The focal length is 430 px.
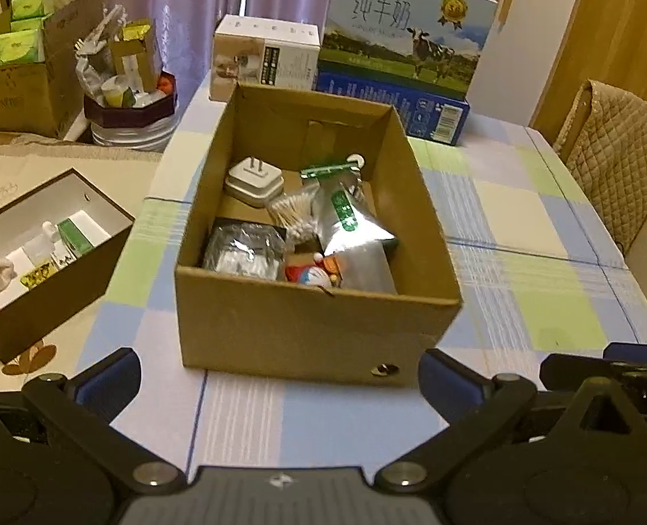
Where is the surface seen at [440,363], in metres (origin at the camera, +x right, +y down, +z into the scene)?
(0.036, 0.031, 0.125)

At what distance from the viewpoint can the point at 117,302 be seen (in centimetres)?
39.7

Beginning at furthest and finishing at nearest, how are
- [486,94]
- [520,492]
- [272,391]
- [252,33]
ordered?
[486,94]
[252,33]
[272,391]
[520,492]

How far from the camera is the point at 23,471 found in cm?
4.9

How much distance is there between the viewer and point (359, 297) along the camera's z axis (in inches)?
11.71

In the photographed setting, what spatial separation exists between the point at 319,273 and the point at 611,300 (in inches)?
19.16

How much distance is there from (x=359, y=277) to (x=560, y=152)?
82.6 centimetres

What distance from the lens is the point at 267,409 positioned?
355 millimetres

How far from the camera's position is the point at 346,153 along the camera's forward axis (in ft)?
1.924

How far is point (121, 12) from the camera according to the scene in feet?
3.503

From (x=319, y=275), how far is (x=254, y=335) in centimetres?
11.5

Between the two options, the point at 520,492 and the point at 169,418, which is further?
the point at 169,418

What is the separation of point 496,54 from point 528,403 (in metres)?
1.328

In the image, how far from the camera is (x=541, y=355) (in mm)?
461

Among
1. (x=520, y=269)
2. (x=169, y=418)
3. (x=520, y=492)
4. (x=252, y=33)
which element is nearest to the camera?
(x=520, y=492)

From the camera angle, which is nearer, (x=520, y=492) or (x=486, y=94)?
(x=520, y=492)

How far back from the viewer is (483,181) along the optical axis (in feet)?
2.322

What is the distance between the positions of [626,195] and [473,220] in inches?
29.31

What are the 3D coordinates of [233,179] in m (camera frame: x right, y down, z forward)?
(-0.114, -0.106, 0.528)

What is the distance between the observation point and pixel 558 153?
0.948 metres

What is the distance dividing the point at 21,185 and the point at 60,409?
107.7 centimetres

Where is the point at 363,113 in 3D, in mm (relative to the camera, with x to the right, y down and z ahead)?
(56, -197, 539)

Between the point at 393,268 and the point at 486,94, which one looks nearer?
the point at 393,268
